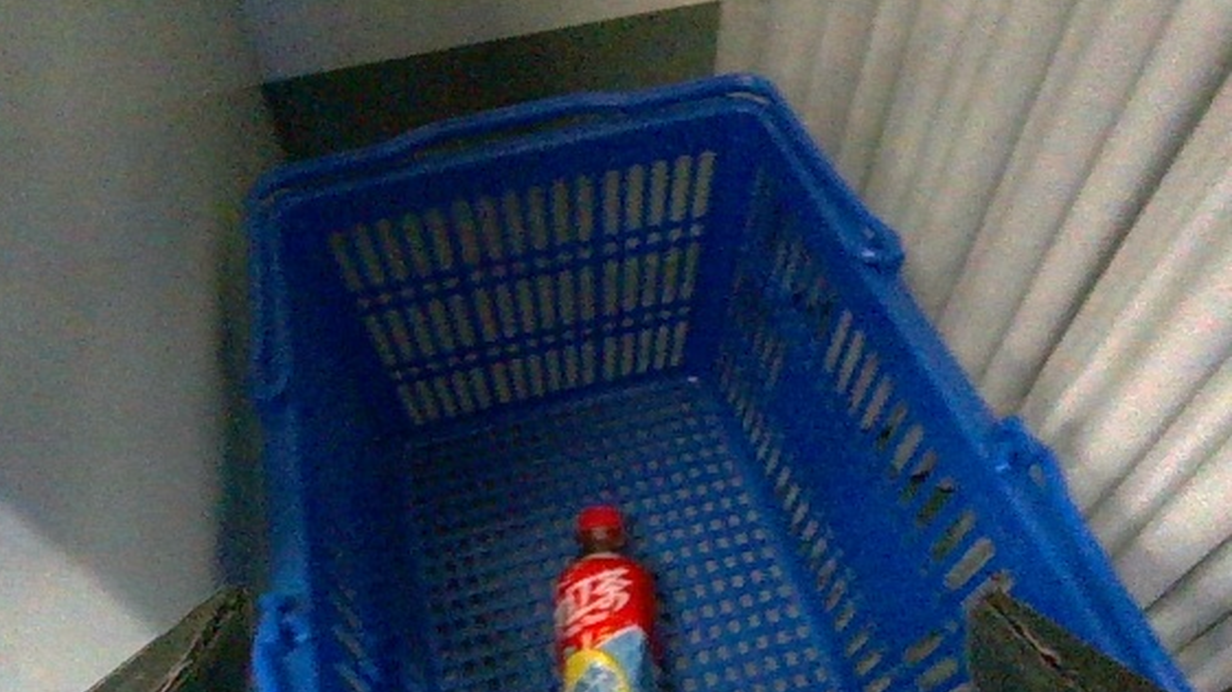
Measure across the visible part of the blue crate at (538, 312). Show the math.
Actual span ≈ 33.2 cm
Edges: (272, 517), (1070, 505)
Span in the image = √((1070 - 272)² + (517 - 505)²) = 798 px
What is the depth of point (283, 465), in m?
0.404
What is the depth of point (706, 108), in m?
0.515
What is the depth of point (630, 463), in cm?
66.7
